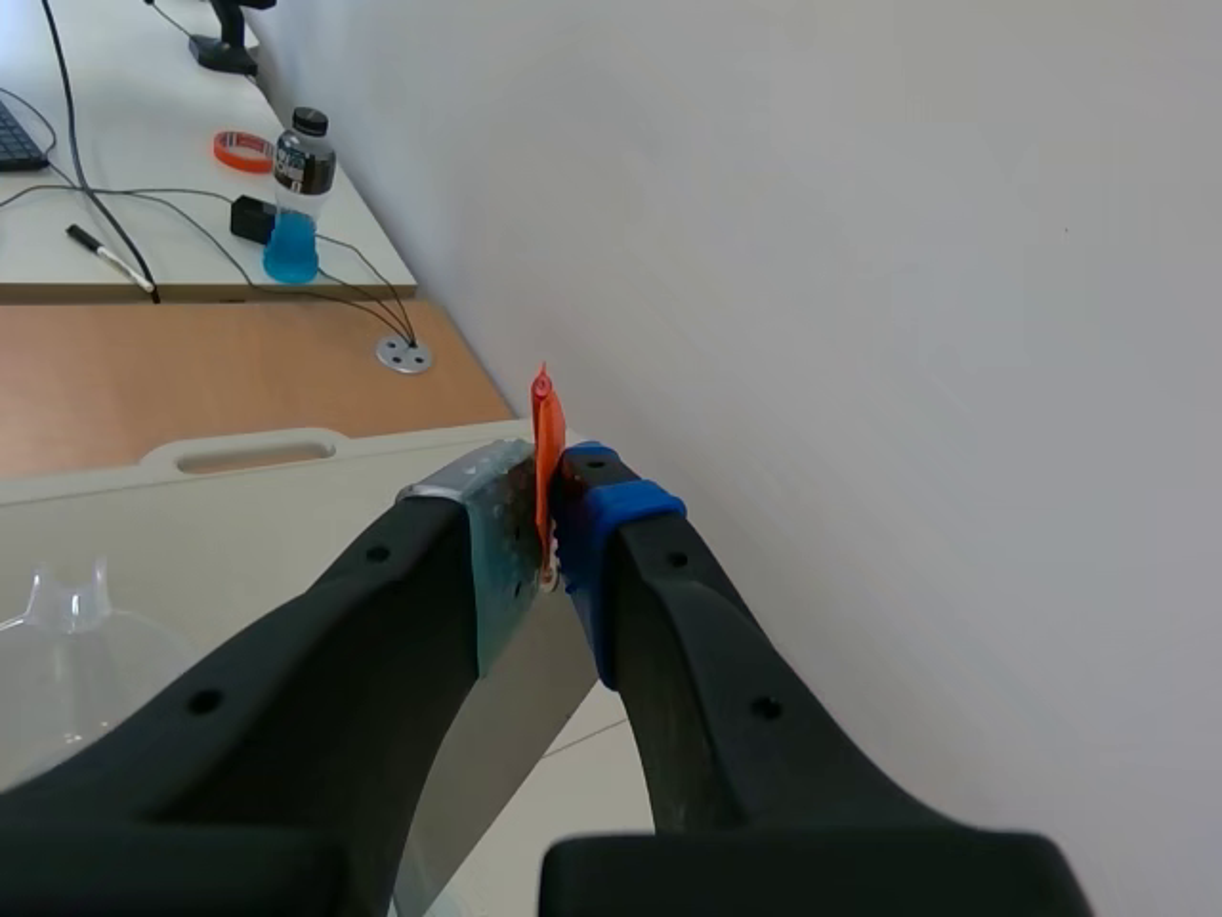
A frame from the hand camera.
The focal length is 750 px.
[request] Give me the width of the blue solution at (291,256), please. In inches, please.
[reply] 2.5 inches
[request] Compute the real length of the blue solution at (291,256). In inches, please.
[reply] 3.6 inches
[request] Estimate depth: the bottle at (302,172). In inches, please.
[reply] 35.1 inches
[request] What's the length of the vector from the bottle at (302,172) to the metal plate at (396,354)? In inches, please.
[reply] 9.6 inches
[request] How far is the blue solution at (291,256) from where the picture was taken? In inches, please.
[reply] 38.7 inches
